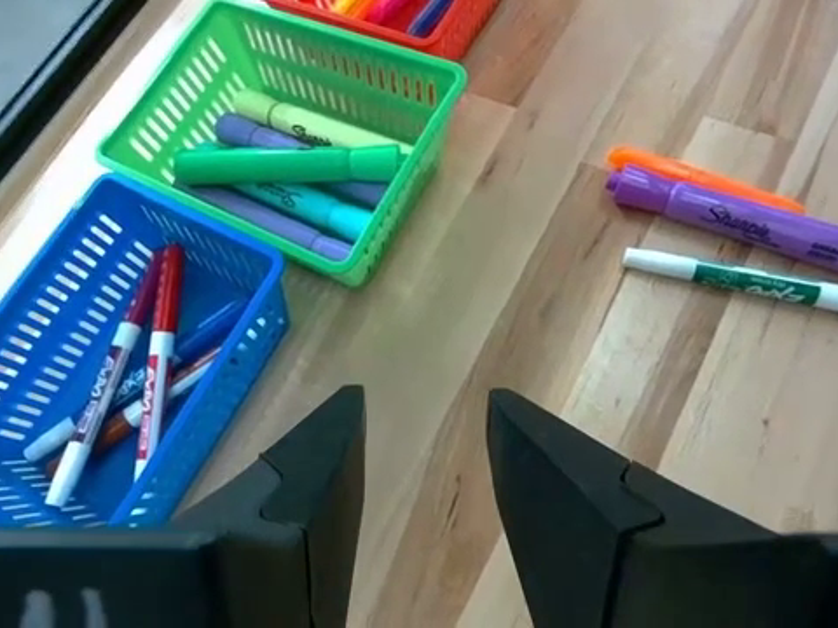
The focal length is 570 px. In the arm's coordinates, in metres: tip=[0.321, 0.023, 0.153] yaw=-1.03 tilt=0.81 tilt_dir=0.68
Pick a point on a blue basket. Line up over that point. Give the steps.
Blue basket: at (84, 365)
Going straight down, the gripper lands at: (456, 512)
Gap right in the picture ≈ -0.186 m
Gap up in the picture ≈ 0.073 m
Picture right, in the arm's axes = (cos(yaw), sin(yaw)) = (cos(-1.03), sin(-1.03)) = (0.515, -0.857)
Picture up, in the arm's axes = (-sin(yaw), cos(yaw)) = (0.857, 0.515)
Move = gap right * picture right + gap up * picture up = -0.186 * (0.515, -0.857) + 0.073 * (0.857, 0.515) = (-0.033, 0.197) m
Target = tip + move = (0.321, 0.023) + (-0.033, 0.197) = (0.288, 0.220) m
Length of the move = sqrt((-0.033)^2 + 0.197^2) = 0.200 m
Lined up before moving (within 0.02 m)? 0.200 >= 0.02, so no
